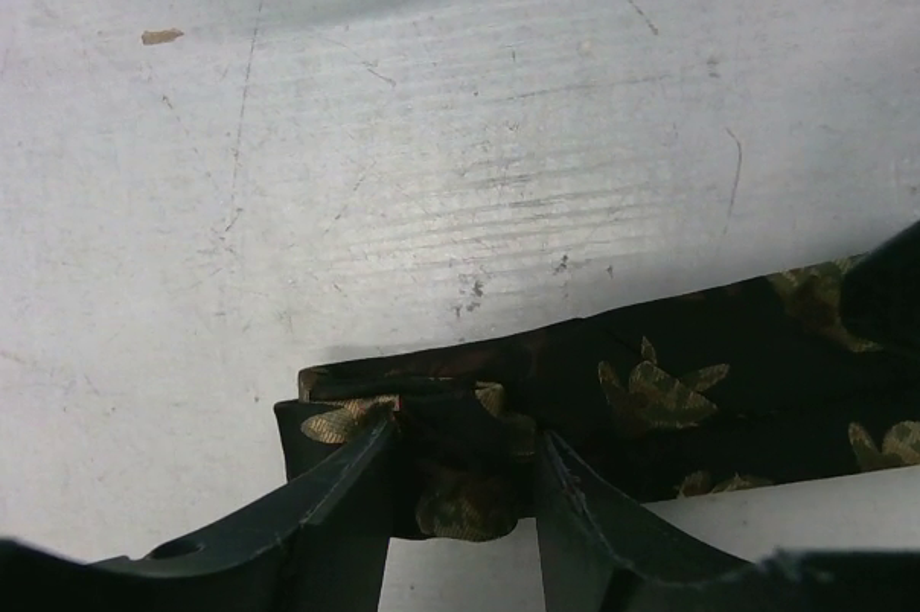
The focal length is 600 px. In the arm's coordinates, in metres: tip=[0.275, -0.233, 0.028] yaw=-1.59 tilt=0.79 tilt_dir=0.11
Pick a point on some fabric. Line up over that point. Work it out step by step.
Fabric: at (736, 387)
Spot straight below the gripper: (464, 441)
Offset right in the picture: about 0.065 m
Offset up in the picture: about 0.015 m
Picture right, in the arm's axes = (cos(yaw), sin(yaw)) = (cos(-1.59), sin(-1.59)) = (-0.019, -1.000)
Picture up, in the arm's axes = (-sin(yaw), cos(yaw)) = (1.000, -0.019)
Move = offset right * picture right + offset up * picture up = 0.065 * (-0.019, -1.000) + 0.015 * (1.000, -0.019) = (0.014, -0.065) m
Target = tip + move = (0.275, -0.233) + (0.014, -0.065) = (0.289, -0.298) m
Length of the move = sqrt(0.014^2 + (-0.065)^2) = 0.066 m
Lined up before moving (within 0.02 m)? 0.066 >= 0.02, so no
